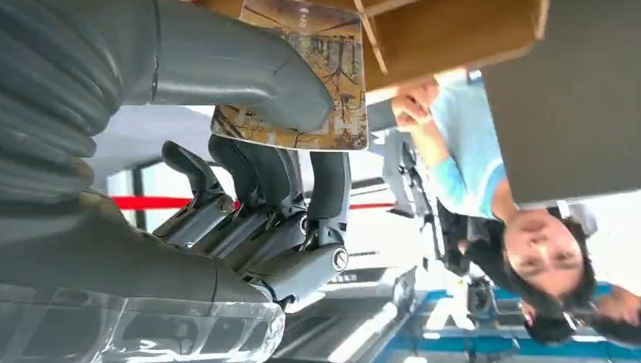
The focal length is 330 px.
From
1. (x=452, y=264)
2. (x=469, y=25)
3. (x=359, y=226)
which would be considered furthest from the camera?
(x=359, y=226)

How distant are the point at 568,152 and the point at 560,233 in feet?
1.93

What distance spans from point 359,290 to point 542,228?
4.46m

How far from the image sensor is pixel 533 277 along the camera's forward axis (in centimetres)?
74.6

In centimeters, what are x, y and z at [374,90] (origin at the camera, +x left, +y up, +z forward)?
(-3.9, 6.7, 24.4)

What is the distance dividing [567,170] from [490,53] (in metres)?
0.13

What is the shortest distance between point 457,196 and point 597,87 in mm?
672

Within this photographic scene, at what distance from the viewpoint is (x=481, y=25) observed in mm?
219

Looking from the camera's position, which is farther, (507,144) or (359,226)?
(359,226)

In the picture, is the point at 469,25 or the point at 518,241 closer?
the point at 469,25

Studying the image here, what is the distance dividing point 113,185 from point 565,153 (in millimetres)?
3543

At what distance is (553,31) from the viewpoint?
0.27m

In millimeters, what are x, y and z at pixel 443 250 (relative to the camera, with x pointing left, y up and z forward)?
(-685, -382, 1846)

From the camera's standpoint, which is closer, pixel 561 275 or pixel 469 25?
pixel 469 25

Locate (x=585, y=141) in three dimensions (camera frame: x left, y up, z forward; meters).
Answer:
(-0.210, 0.032, 0.262)

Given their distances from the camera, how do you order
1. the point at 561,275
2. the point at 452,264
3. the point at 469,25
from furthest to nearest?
the point at 452,264
the point at 561,275
the point at 469,25

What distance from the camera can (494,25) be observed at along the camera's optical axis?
0.709ft

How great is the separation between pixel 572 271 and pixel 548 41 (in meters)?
0.65

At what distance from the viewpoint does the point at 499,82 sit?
0.949ft

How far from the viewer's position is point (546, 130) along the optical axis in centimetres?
27.3

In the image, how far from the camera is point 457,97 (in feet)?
2.91

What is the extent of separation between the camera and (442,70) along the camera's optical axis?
0.743ft

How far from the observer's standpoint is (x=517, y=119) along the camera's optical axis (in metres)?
0.28
